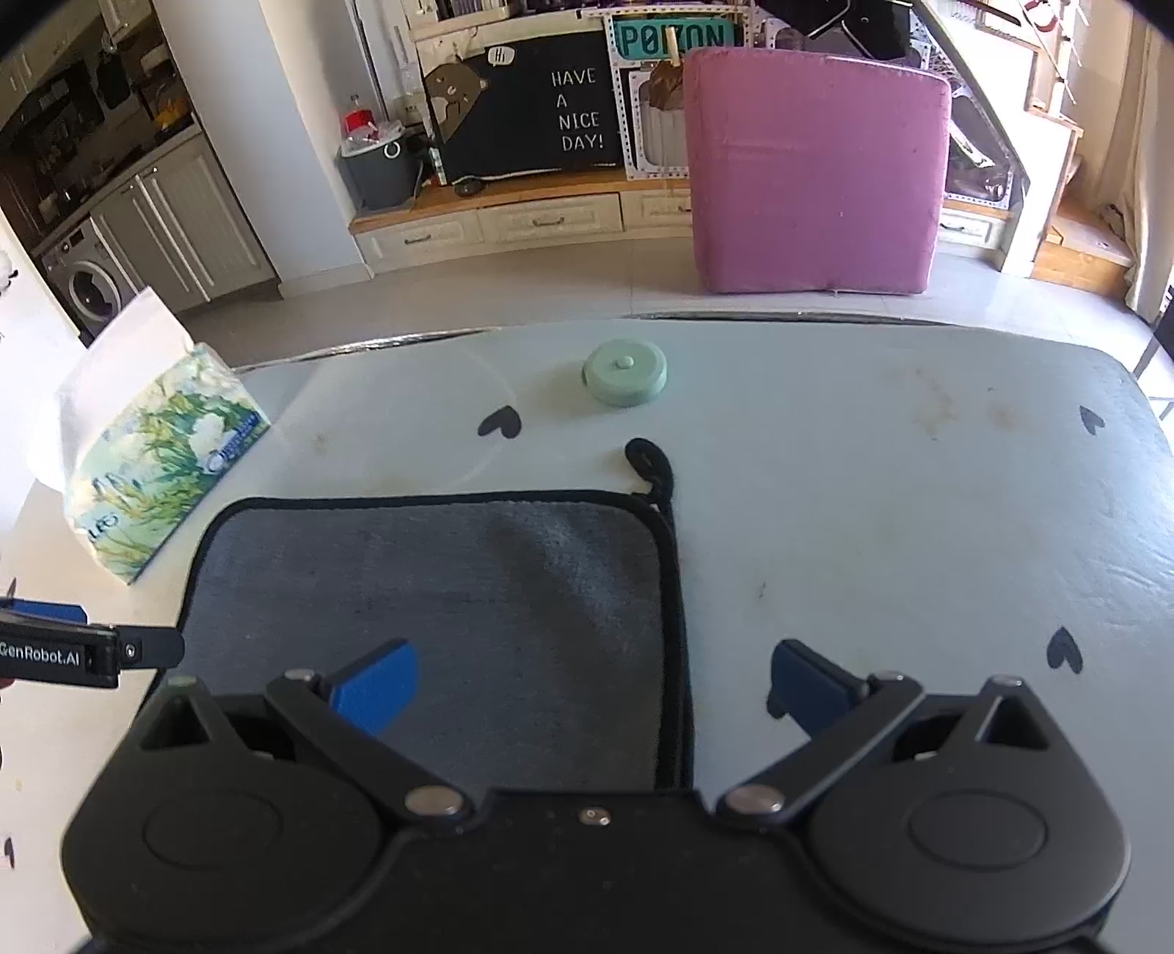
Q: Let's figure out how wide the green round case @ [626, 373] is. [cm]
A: 5.4 centimetres.
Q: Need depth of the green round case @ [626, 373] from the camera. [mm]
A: 326 millimetres.
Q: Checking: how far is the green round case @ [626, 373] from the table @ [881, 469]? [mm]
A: 162 millimetres.
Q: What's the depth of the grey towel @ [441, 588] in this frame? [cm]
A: 26.8 centimetres.
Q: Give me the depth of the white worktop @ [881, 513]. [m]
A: 0.266 metres.
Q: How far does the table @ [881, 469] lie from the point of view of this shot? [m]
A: 0.280 metres.
